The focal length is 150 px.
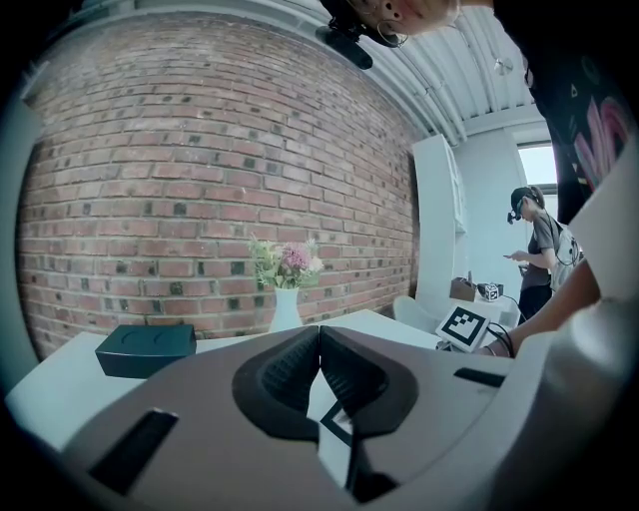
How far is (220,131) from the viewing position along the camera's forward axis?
1.266 ft

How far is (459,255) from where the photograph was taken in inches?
49.12

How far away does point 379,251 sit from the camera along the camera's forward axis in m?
0.852

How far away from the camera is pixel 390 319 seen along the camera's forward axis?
62.5cm

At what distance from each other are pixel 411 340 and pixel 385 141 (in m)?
1.214

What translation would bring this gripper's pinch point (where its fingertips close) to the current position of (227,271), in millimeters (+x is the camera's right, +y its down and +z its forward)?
(-308, 6, 330)

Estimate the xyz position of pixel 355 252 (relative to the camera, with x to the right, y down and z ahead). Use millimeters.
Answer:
(176, -8, 742)

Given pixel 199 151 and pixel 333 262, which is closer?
pixel 199 151

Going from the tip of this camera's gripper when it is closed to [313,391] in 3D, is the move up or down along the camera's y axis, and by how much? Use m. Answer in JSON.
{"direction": "down", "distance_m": 0.248}

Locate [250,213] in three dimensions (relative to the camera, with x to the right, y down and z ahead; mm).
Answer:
(-236, -136, 472)

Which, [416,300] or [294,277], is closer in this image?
[294,277]

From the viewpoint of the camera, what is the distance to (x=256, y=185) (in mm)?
475

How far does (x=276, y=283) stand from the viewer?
1.134 ft

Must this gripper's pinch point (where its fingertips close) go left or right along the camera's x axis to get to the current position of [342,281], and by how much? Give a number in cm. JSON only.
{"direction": "right", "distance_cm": 9.7}

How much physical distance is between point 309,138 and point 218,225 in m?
0.523

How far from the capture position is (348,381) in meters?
0.067

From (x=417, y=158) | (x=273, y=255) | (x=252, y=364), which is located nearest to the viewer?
(x=252, y=364)

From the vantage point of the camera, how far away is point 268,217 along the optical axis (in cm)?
50.5

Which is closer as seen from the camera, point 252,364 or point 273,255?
point 252,364

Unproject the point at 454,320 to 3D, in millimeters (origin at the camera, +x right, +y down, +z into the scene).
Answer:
(203, 102, 174)

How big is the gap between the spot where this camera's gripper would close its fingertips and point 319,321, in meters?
0.566

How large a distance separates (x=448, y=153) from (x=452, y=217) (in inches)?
21.03

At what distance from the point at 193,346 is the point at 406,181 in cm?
152.1

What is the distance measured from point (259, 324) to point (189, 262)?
31.4 cm

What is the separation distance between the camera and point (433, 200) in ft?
2.992

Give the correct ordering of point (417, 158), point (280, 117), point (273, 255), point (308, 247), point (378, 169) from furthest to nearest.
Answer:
point (417, 158) → point (378, 169) → point (280, 117) → point (308, 247) → point (273, 255)

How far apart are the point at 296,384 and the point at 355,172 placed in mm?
853
